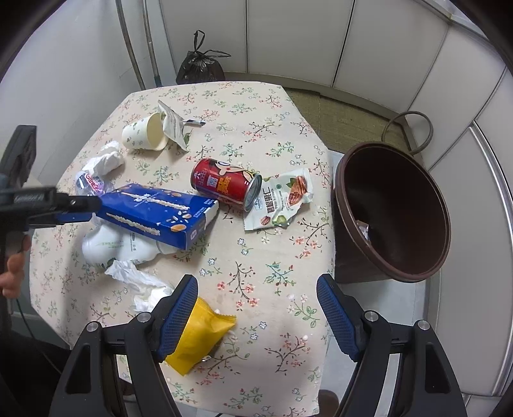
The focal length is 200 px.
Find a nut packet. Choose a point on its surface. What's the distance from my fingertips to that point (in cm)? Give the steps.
Where the fingertips would meet: at (259, 279), depth ≈ 12.9 cm
Nut packet: at (284, 193), depth ≈ 26.5 cm
Forward = object depth − fingertip depth = 26.5 − 12.9 = 13.6 cm
Right of the fingertips ≈ 3.5 cm
Down from the fingertips ≈ -8.0 cm
Distance = √(forward² + right² + down²) = √(13.6² + 3.5² + (-8.0)²) = 16.2 cm
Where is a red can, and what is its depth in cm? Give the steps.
Position in the image: (230, 184)
Edges: (218, 199), (232, 166)
Apparent span = √((232 − 218)² + (199 − 166)²) = 36 px
True span ≈ 4.5 cm
Depth = focal length × true span / apparent span = 200 × 4.5 / 36 = 25.0 cm
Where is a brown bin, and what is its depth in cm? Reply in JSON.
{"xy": [382, 187], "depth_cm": 37.9}
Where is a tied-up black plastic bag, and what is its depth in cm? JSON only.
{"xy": [198, 67], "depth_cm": 56.3}
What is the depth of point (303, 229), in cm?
25.8
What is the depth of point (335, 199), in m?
0.29
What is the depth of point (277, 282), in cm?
23.3
